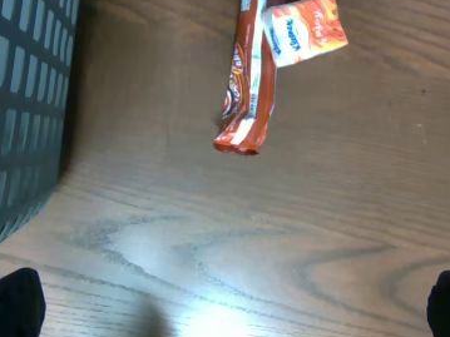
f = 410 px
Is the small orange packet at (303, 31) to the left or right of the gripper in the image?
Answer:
Right.
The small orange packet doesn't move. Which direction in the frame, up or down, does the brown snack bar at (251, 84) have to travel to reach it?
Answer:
Up.
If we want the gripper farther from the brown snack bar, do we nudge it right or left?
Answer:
Left.
